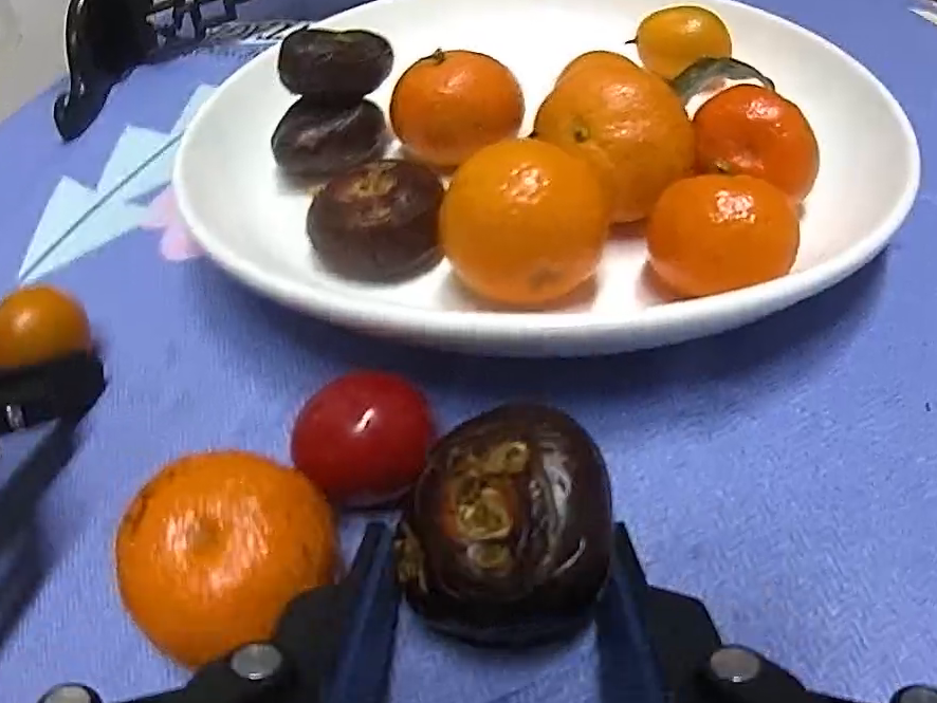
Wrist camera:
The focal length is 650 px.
If the smooth orange fruit at 718,232 and the dark fruit at 507,528 traded places, would the smooth orange fruit at 718,232 then be on the right or left of the dark fruit at 507,528 in the photo?
=> left
If a scanner bar swept this photo starting at its right side, which would it pass over sooner, the smooth orange fruit at 718,232 or the dark fruit at 507,528?
=> the smooth orange fruit
Suppose the image is mirrored top-to-bottom; is the smooth orange fruit at 718,232 then positioned lower in it than the dark fruit at 507,528?
=> yes
